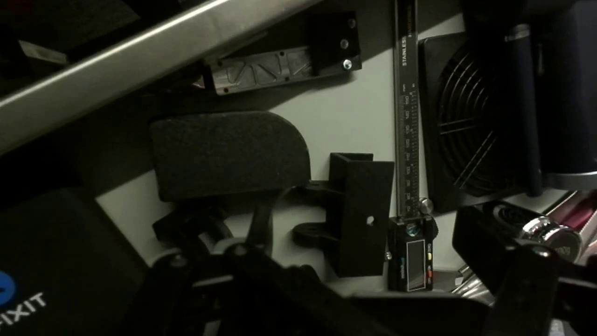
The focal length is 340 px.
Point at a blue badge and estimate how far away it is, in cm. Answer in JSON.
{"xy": [7, 283], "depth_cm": 18.6}
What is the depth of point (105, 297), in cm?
20.6
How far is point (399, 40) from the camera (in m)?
0.233
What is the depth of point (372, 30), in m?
0.232
